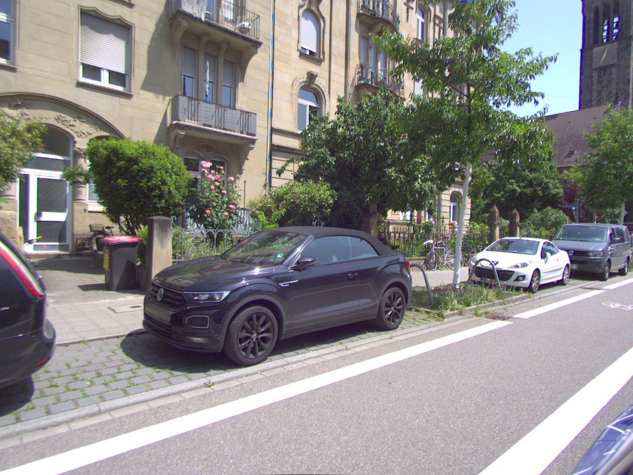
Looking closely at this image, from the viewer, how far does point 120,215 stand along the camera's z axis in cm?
1040

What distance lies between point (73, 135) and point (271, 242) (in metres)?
9.97

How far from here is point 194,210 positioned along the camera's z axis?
10779 millimetres

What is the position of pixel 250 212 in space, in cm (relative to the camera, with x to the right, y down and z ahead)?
(-191, -69, 1125)

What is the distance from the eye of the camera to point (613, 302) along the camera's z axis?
367 inches

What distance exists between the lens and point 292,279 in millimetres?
4694

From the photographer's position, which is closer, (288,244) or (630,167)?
(288,244)

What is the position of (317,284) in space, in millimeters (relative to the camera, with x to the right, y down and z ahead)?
(5, 577, 5050)

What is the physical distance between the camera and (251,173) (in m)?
16.1

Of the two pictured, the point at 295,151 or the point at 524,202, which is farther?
the point at 524,202

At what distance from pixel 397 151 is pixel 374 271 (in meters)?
5.43

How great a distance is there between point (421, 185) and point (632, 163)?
1364 cm

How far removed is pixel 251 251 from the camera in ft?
17.7

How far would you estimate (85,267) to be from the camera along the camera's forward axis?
10.3 meters

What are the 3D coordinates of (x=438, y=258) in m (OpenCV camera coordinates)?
(4.52, 0.75, 14.77)

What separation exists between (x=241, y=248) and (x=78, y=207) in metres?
8.94

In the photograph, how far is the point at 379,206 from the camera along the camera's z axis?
13846 mm

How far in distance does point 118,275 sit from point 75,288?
3.32ft

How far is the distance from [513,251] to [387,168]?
13.4 feet

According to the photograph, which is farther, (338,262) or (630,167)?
(630,167)

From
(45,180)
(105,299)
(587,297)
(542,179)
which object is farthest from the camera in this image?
(542,179)

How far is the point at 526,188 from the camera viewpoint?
41.2m

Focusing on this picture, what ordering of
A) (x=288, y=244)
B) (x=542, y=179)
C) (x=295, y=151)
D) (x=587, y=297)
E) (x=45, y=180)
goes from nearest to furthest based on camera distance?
(x=288, y=244), (x=587, y=297), (x=45, y=180), (x=295, y=151), (x=542, y=179)
